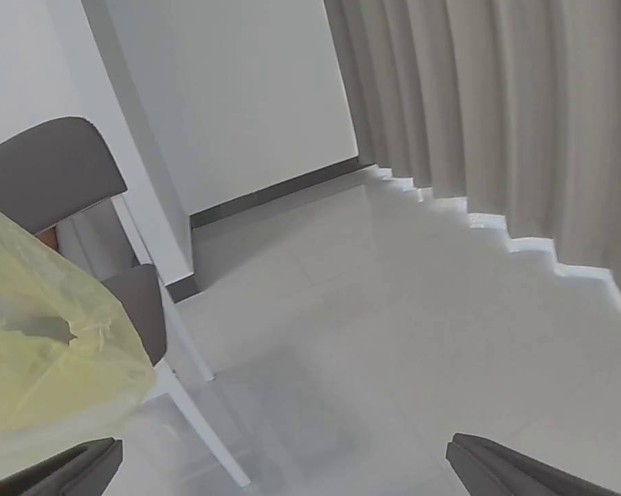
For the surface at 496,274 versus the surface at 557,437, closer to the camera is the surface at 557,437.
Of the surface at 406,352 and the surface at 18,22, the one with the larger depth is the surface at 18,22.
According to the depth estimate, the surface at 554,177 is 101 centimeters from the camera.
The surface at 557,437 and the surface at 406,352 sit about 43 centimeters from each other.
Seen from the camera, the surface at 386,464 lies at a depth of 67 centimeters.
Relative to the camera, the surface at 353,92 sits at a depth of 200 centimeters.
